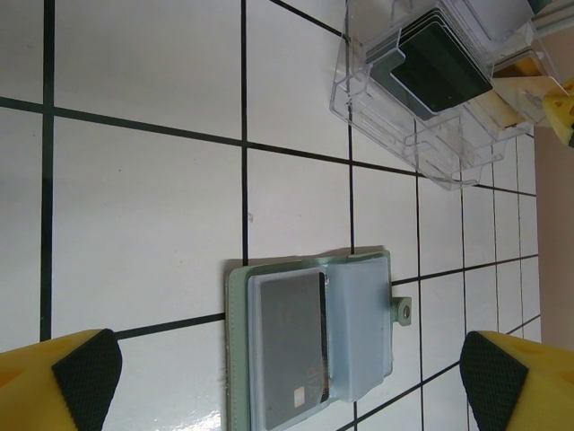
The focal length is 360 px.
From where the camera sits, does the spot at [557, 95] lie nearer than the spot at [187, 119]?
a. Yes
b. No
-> b
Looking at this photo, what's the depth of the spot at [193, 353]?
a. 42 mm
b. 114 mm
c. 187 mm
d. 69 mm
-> c
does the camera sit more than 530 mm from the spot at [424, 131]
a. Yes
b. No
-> b
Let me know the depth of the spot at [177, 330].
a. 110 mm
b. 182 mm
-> b
